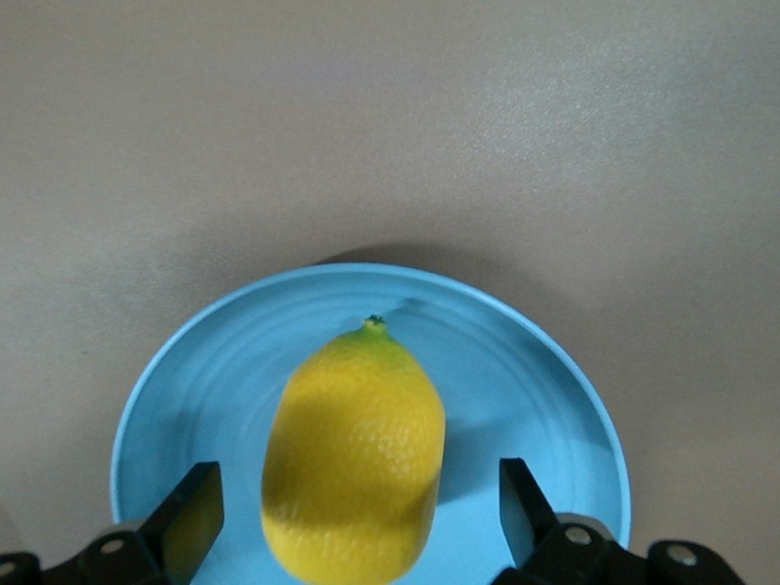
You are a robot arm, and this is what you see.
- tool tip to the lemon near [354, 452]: 3.4 cm
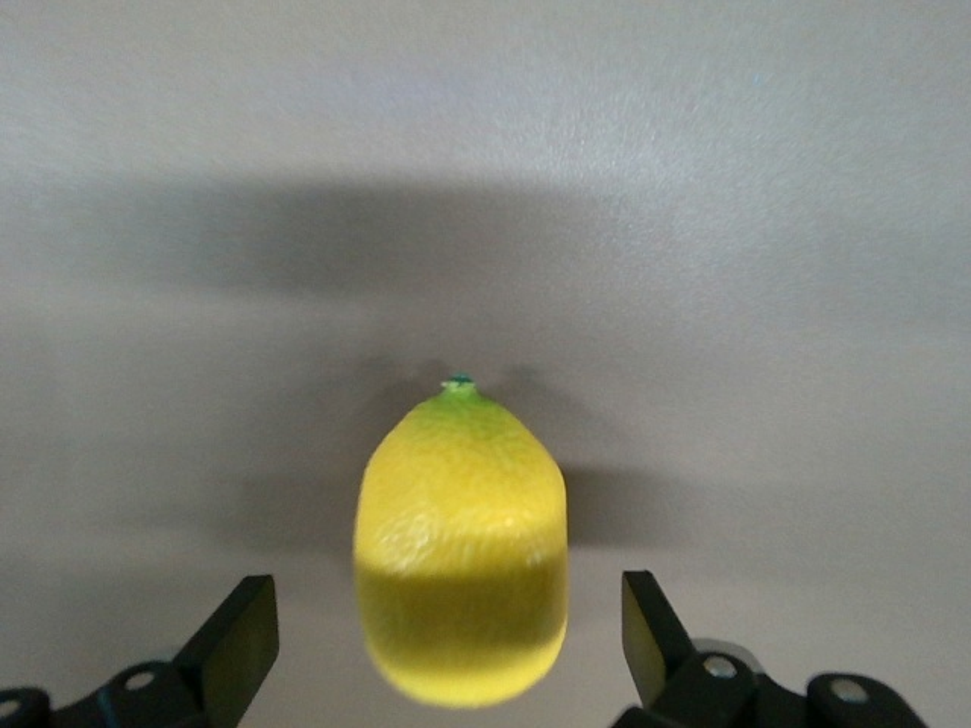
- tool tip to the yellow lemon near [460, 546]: 3.8 cm
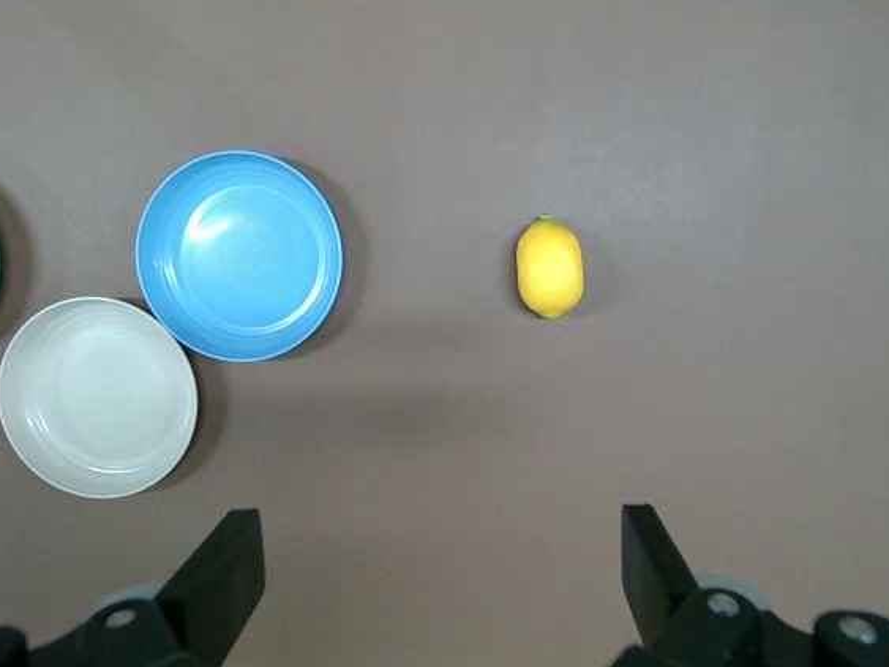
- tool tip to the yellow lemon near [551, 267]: 37.2 cm
